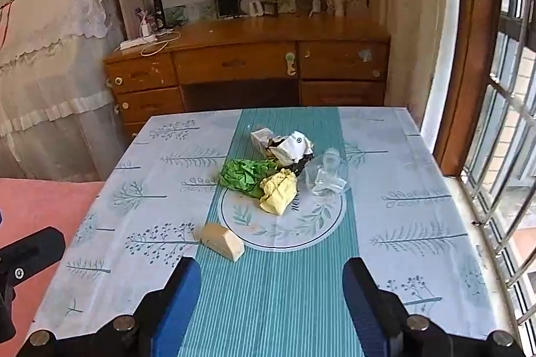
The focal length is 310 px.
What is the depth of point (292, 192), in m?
0.478
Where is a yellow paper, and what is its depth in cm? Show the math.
Location: (279, 188)
Endpoints: (277, 215), (278, 172)
Size in pixels = √((278 − 277)² + (215 − 172)²) = 43 px
Actual size ≈ 6.7 cm
Distance from the camera = focal length × actual size ÷ size in pixels = 310 × 6.7 ÷ 43 = 48.3 cm
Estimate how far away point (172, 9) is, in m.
1.409
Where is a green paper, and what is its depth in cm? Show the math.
Location: (240, 175)
Endpoints: (241, 191), (253, 160)
Size in pixels = √((253 − 241)² + (191 − 160)²) = 33 px
Actual size ≈ 5.5 cm
Distance from the camera = focal length × actual size ÷ size in pixels = 310 × 5.5 ÷ 33 = 51.7 cm
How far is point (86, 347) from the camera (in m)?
0.068
